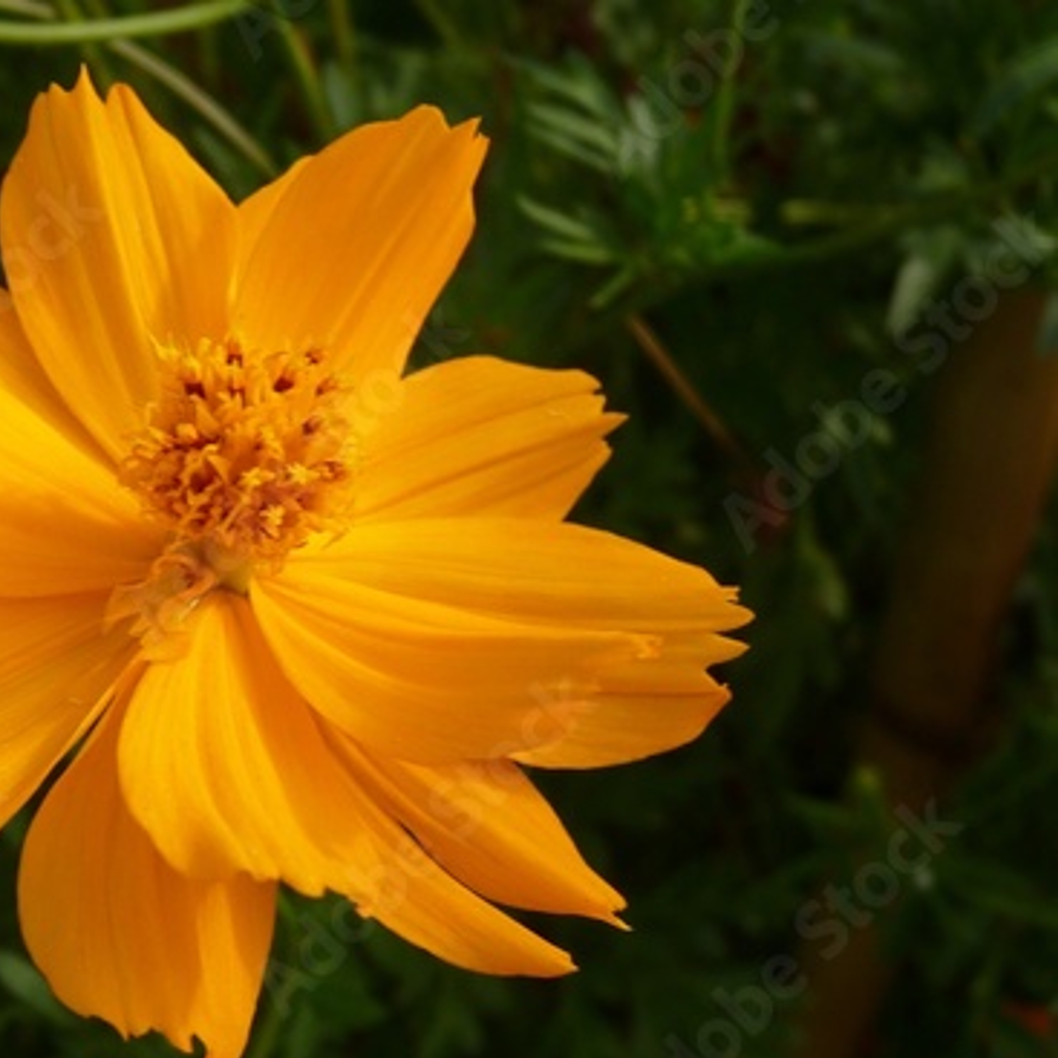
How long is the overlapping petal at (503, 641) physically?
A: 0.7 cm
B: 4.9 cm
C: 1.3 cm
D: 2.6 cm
D
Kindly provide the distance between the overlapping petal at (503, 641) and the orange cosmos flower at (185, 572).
2.1 cm
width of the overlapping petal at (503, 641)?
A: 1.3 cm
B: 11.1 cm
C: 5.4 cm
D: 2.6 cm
A
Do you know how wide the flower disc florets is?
1.3 cm
